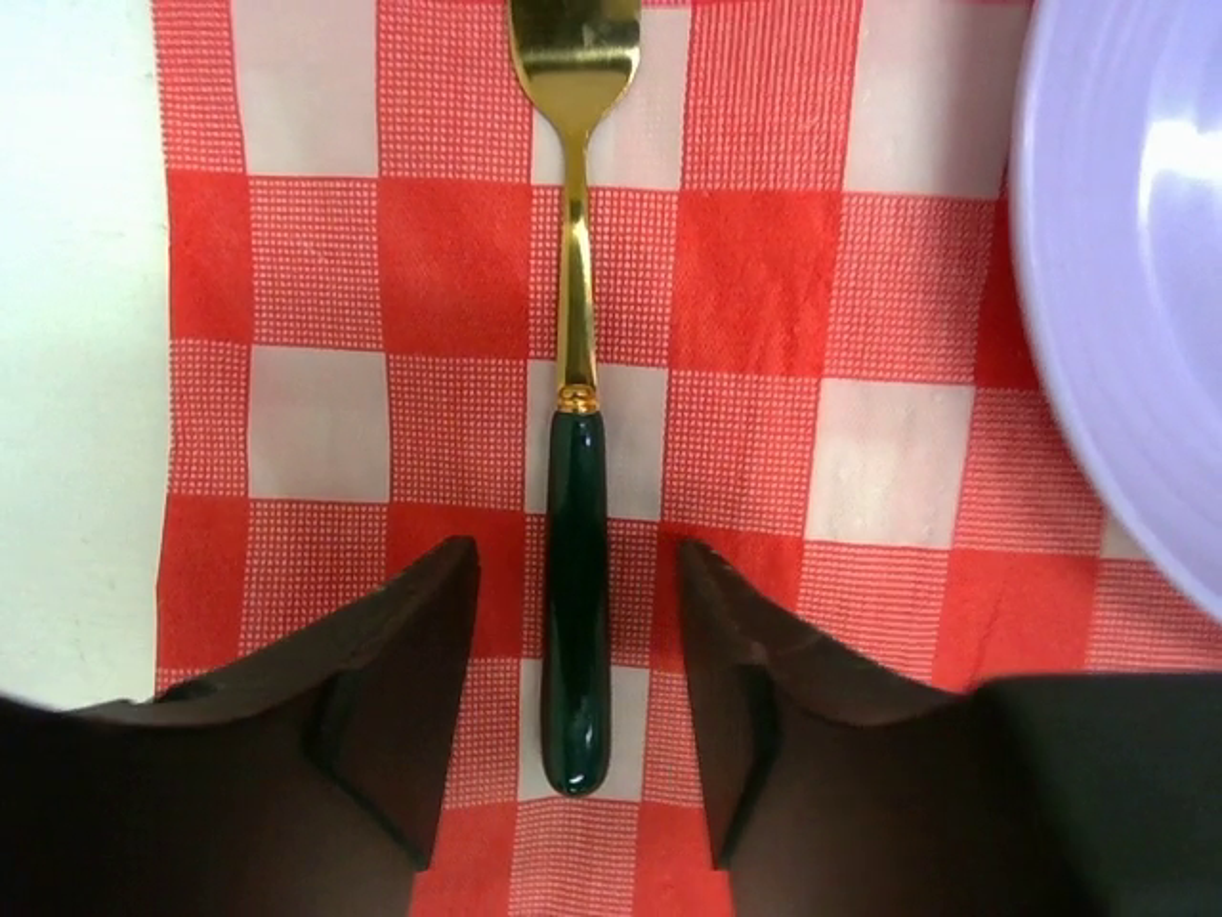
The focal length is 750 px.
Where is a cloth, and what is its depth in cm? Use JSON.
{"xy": [825, 402], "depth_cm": 14.3}
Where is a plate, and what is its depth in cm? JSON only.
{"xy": [1117, 119], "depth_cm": 12.4}
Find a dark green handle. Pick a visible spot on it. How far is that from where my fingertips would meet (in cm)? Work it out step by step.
Where the fingertips would meet: at (586, 550), depth ≈ 14.9 cm
Dark green handle: at (575, 562), depth ≈ 14.8 cm
Forward = object depth - fingertip depth = 14.8 - 14.9 = -0.1 cm
Right of the fingertips ≈ -0.2 cm
Down from the fingertips ≈ 0.2 cm
Total distance = √(forward² + right² + down²) = √((-0.1)² + (-0.2)² + 0.2²) = 0.3 cm
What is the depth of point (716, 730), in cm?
10.3
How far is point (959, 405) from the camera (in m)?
0.141
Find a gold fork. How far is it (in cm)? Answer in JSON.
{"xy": [575, 46], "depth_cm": 13.3}
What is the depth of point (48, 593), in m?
0.171
